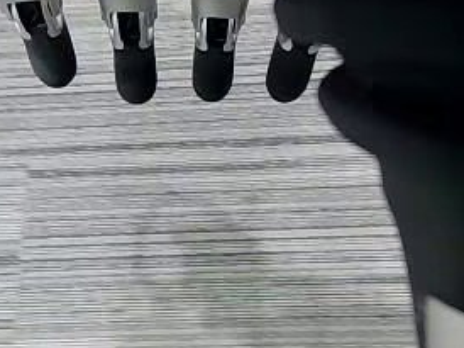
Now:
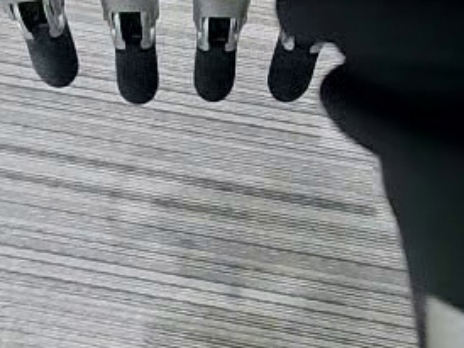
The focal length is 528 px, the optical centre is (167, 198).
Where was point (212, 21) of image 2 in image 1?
on the gripper
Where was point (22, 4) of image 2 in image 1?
on the gripper
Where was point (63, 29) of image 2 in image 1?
on the gripper
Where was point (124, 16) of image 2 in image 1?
on the gripper
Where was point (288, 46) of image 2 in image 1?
on the gripper
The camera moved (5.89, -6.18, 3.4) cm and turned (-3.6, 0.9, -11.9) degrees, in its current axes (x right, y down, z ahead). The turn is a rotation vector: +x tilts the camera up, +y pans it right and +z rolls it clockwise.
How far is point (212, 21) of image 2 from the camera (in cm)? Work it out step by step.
Match in image 1: it moves with the camera, so can't triangulate
Estimated depth ≈ 16.6 cm
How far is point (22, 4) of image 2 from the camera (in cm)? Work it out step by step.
Match in image 1: it moves with the camera, so can't triangulate
Estimated depth ≈ 14.0 cm
